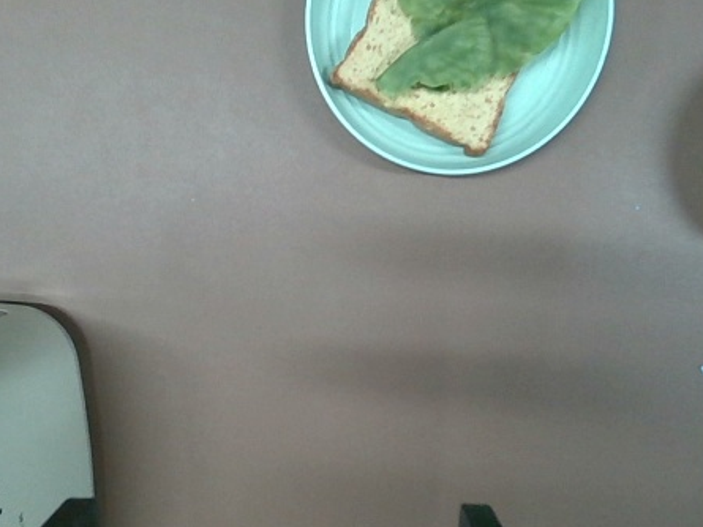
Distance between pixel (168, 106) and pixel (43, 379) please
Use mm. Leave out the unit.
208

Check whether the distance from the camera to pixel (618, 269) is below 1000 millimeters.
yes

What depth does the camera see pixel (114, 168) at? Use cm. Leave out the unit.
44.3

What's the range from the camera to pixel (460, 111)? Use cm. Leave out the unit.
41.6

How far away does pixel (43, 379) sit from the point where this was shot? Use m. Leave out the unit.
0.387

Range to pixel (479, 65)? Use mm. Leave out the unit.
398

